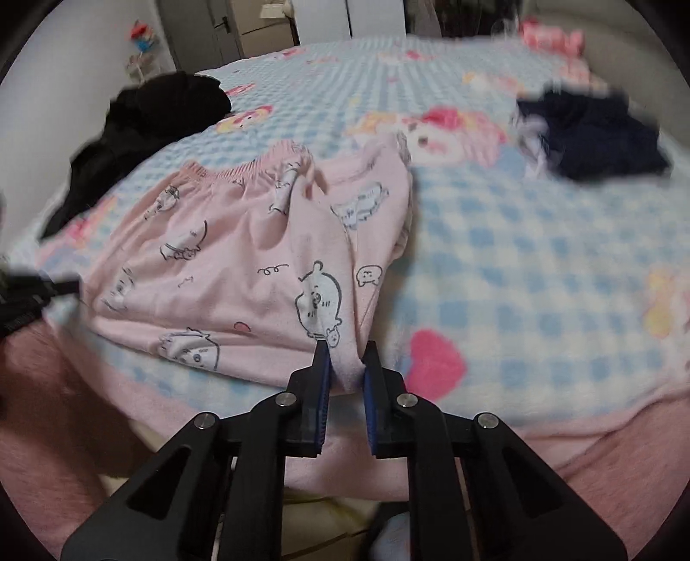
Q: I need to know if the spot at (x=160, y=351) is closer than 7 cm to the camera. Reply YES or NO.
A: NO
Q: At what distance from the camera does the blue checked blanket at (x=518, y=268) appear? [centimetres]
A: about 13.3 cm
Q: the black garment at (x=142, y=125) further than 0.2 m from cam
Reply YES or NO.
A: YES
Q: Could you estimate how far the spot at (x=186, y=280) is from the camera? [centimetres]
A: about 14.4 cm
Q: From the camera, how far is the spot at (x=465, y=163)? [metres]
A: about 0.218 m
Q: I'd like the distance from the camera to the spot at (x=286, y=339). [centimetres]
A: about 12.3 cm
